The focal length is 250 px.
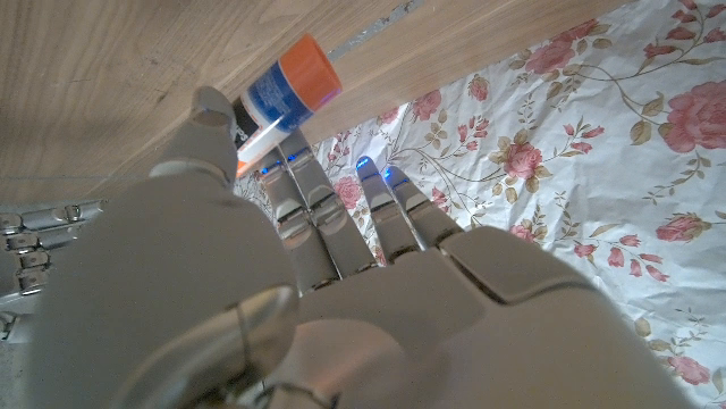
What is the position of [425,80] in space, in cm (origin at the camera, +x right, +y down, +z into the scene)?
(12.3, -21.4, 45.5)

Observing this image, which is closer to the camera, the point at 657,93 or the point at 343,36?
the point at 343,36

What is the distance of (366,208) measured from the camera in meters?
0.63

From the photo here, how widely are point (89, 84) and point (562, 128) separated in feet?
2.02

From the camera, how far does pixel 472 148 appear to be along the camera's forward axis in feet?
1.55

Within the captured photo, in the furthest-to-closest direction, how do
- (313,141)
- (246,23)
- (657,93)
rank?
(313,141)
(657,93)
(246,23)

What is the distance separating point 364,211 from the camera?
2.066 feet

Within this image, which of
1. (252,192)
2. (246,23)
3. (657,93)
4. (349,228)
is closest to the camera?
(349,228)

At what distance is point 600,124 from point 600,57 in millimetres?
91

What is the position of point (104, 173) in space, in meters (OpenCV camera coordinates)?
(-0.523, -0.071, 0.526)

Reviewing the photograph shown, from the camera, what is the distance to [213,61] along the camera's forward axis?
0.920 ft

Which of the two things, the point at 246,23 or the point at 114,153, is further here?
the point at 114,153

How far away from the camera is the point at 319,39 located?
0.935 feet

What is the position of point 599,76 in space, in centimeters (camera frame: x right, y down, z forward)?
(35.2, -17.8, 37.0)

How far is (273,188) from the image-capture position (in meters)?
0.13

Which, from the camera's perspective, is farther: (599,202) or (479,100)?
(479,100)

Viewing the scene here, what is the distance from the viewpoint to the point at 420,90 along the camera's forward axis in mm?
495

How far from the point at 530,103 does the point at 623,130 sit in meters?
0.12

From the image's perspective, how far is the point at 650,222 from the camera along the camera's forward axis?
13.51 inches

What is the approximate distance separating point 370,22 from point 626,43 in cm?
37.6

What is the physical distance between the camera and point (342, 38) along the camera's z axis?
292 millimetres

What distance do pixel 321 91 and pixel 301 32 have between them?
0.692 feet

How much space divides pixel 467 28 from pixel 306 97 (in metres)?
0.33
